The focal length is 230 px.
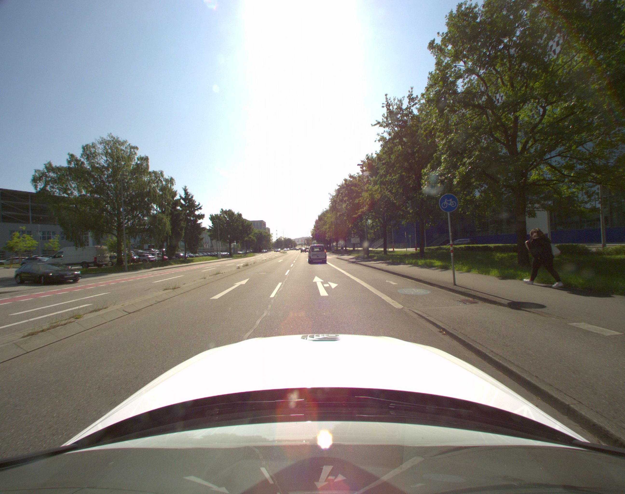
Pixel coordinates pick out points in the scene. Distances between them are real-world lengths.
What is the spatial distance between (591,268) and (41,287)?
2962 centimetres

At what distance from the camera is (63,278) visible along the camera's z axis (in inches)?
635

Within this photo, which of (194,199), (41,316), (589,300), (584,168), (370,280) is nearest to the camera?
(589,300)

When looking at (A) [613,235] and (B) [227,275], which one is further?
(A) [613,235]

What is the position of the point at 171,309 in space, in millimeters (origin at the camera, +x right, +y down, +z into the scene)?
(-3747, 1621, 6017)

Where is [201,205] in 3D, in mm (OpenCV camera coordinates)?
(-21164, -7203, 43061)

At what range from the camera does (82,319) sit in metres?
4.68

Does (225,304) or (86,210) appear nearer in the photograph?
(225,304)

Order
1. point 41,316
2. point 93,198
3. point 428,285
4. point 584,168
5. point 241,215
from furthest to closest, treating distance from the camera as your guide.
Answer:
point 241,215, point 93,198, point 584,168, point 428,285, point 41,316

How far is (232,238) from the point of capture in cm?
6887

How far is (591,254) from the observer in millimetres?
14744

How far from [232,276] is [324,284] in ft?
21.1

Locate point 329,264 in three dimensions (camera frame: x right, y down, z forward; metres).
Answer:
(1.10, 1.60, 20.09)

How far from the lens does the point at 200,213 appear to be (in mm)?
43919

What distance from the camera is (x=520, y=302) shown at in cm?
509

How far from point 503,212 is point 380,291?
13.9 metres

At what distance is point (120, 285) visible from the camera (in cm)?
1210

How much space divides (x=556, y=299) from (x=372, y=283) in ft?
16.8

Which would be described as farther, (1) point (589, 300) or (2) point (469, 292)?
(2) point (469, 292)

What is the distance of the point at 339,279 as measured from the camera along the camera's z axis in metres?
10.6

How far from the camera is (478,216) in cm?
1903

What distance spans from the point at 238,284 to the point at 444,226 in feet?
175

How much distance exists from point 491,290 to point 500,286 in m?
0.75
